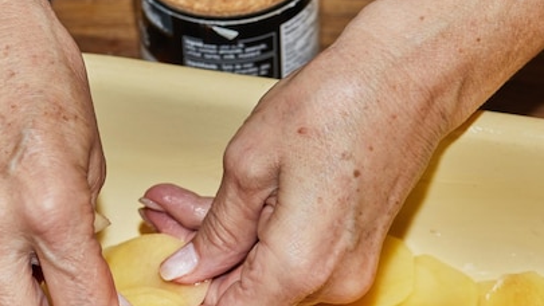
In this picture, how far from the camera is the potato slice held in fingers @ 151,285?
~68.9 cm.

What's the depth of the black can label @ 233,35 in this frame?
~72.6 cm.

